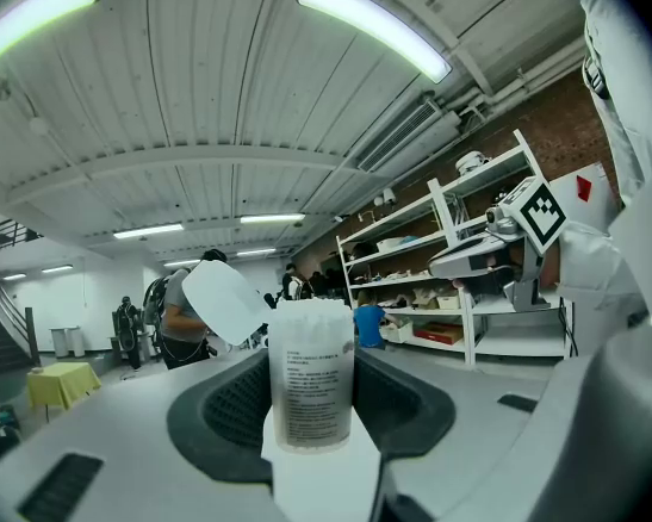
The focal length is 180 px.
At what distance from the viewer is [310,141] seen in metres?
2.152

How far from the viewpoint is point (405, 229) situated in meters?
3.049

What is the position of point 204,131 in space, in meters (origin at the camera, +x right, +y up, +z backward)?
(-1.308, 1.436, -1.474)

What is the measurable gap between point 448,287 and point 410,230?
1.170 meters

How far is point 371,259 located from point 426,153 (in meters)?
1.882

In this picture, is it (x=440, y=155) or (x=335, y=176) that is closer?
(x=440, y=155)

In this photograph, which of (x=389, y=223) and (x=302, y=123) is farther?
(x=389, y=223)

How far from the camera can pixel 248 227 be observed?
4454 mm

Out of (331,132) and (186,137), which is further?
(331,132)

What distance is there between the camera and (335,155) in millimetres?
2555

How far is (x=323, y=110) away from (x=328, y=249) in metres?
3.900

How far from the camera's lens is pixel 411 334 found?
255.2 cm

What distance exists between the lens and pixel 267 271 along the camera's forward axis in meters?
6.123

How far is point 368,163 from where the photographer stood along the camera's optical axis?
2.538 metres

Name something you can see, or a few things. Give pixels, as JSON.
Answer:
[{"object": "lid", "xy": [221, 303]}, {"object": "cotton swab container", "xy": [311, 373]}]

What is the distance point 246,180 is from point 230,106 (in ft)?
4.446

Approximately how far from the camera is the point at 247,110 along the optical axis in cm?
142.5

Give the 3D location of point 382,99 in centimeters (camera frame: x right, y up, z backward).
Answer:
(68.2, 185.0, -164.0)
